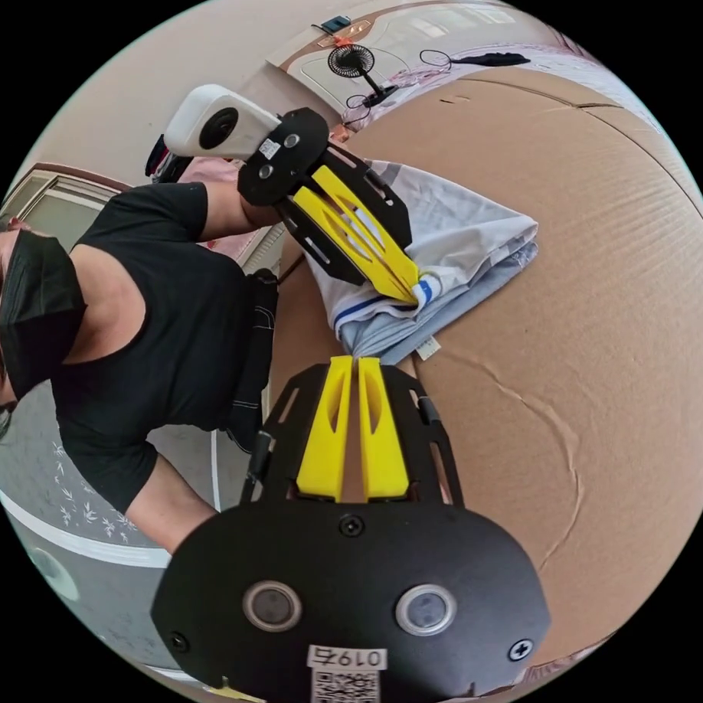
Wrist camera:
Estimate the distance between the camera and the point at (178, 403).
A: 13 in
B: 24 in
A
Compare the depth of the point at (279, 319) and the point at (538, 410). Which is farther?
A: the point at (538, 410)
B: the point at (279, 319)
B
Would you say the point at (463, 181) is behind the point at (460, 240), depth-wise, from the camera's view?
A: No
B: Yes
B
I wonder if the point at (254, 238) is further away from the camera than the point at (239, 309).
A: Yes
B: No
A
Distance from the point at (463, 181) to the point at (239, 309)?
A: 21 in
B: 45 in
A
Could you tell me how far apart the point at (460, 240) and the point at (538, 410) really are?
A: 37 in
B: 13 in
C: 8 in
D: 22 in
C
